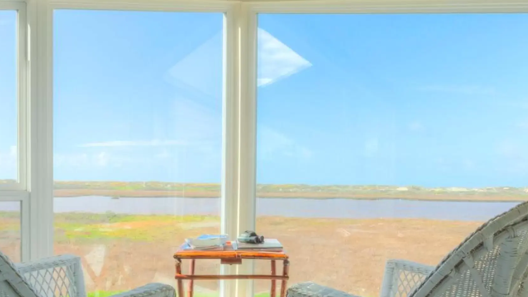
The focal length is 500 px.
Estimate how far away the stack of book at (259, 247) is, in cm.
250.6
